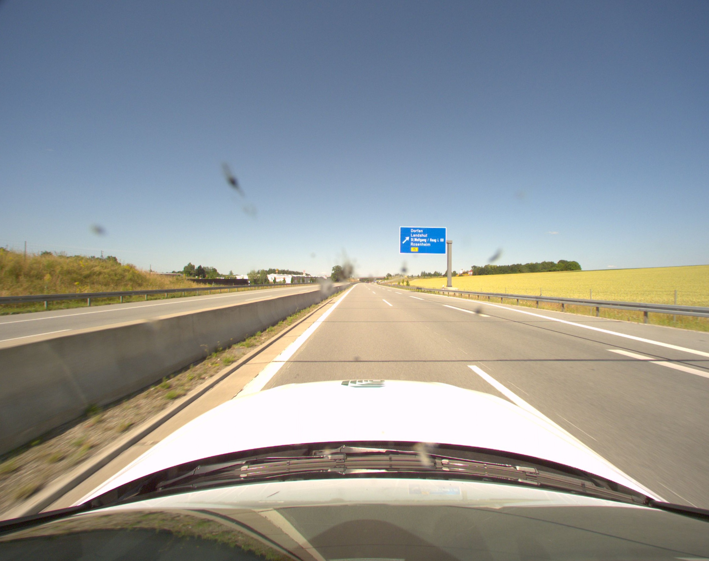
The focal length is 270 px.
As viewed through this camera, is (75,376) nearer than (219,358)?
Yes

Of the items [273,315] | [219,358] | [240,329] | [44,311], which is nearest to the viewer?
[219,358]

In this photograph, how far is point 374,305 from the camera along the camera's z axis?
16.8 m

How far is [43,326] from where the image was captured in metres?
8.52

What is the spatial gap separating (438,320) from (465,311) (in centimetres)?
410

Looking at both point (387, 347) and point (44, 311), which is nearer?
point (387, 347)

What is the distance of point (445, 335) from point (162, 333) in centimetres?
647

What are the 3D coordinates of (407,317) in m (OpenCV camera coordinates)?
(2.03, 1.61, 11.09)

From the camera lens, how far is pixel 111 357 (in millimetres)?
3376

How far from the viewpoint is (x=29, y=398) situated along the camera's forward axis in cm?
253

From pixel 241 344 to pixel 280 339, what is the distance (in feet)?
4.11

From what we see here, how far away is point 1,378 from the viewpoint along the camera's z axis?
238 cm

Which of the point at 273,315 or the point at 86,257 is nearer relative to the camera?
the point at 273,315

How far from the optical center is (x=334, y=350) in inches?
231

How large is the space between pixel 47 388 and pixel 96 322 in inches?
346

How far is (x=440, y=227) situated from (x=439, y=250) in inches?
132

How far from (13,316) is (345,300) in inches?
661

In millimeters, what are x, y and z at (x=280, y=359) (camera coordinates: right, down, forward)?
(-1546, 1554, 5199)

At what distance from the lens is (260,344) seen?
21.0 feet

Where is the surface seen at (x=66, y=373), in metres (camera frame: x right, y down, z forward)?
(-3.19, 1.02, 2.89)

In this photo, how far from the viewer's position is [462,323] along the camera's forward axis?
31.2 feet

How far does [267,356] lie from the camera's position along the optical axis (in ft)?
18.1

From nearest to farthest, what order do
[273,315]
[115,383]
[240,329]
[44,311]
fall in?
1. [115,383]
2. [240,329]
3. [273,315]
4. [44,311]
